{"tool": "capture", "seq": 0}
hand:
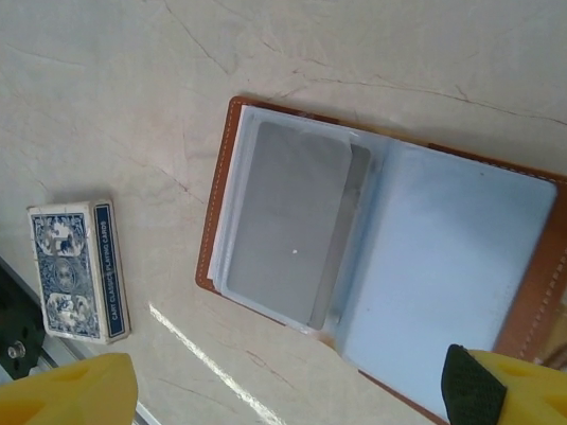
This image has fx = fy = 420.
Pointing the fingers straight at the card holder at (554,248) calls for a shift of eighty-five millimetres to the right and four millimetres up.
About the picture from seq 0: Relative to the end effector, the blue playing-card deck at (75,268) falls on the left.
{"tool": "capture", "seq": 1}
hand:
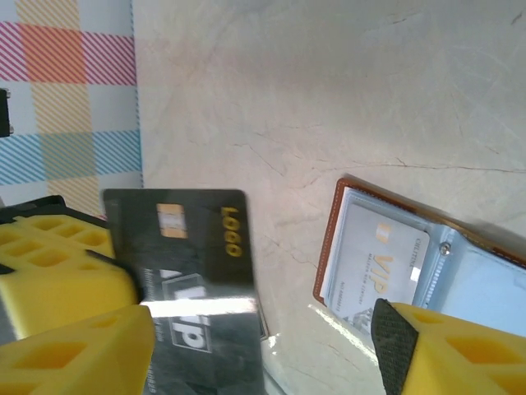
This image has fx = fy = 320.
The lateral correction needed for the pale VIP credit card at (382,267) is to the right.
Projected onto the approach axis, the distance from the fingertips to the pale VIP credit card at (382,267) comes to ninety-two millimetres.
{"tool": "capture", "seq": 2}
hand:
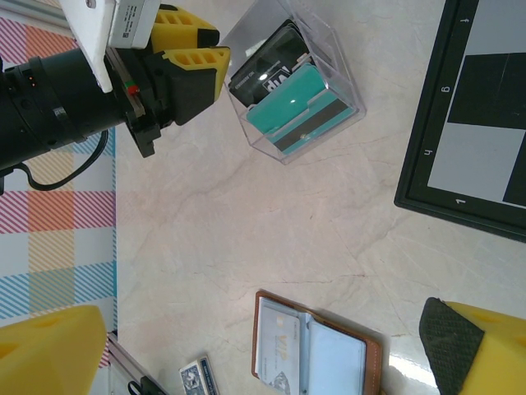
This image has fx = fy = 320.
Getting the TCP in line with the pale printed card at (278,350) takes eighteen millimetres to the right and two hundred twenty-nine millimetres down.
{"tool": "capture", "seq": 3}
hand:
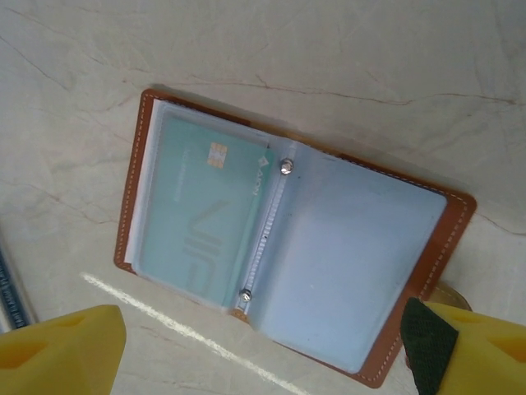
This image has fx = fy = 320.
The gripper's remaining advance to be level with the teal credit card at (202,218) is sixty-nine millimetres.
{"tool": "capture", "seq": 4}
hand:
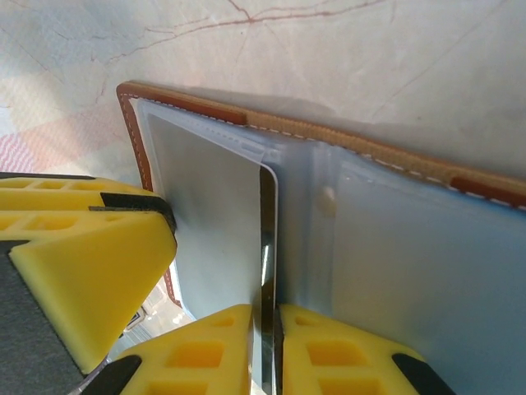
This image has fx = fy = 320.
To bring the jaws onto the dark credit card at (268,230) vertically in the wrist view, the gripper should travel twenty-nine millimetres up.
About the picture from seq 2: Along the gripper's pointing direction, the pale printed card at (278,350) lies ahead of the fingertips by one hundred seventy-three millimetres.
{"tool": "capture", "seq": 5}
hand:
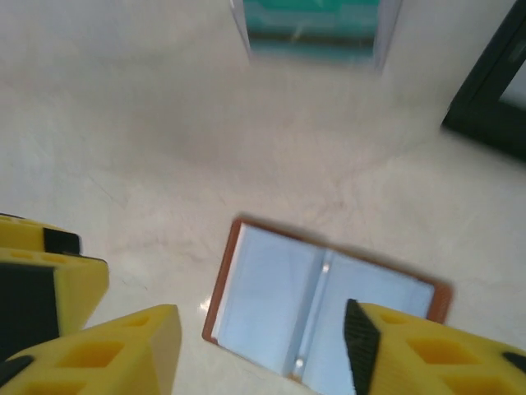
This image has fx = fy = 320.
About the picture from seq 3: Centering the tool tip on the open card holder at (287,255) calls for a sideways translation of eleven millimetres to the right.
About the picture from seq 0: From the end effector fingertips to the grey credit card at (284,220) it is one hundred four millimetres.
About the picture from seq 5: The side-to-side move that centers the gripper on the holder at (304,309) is thirty millimetres to the right.
